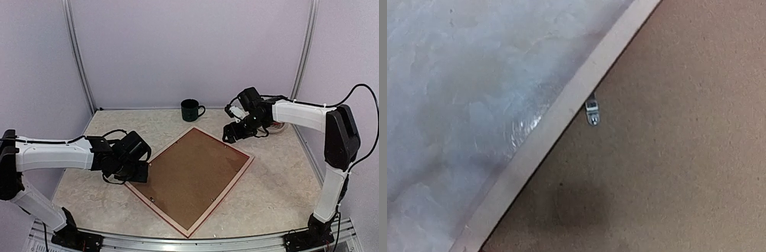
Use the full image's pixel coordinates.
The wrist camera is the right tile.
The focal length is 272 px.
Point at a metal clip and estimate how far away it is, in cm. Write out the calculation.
Pixel: (592, 111)
Opposite edges: (591, 97), (593, 125)
Span in pixels = sqrt((593 - 591)^2 + (125 - 97)^2) = 28 px
True span ≈ 1.9 cm
Distance = focal length * true span / span in pixels = 272 * 1.9 / 28 = 18.5 cm
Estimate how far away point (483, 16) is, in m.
0.19
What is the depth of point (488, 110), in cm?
18.3
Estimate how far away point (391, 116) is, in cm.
17.7
